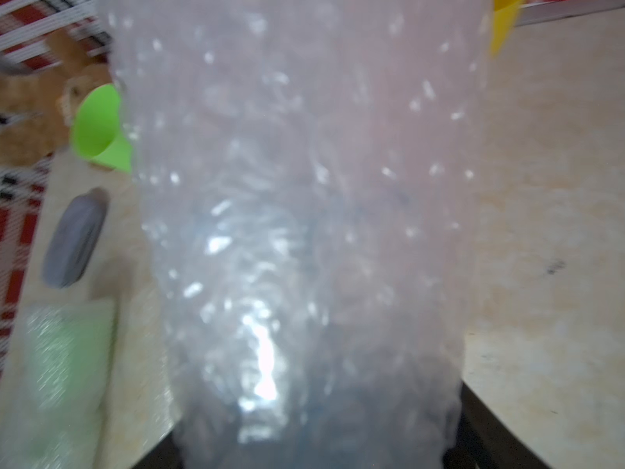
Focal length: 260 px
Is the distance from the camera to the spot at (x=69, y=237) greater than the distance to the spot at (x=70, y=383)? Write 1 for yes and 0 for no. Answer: 1
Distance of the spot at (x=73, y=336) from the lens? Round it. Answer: About 42 cm.
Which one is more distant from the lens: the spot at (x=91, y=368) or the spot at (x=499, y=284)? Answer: The spot at (x=91, y=368).
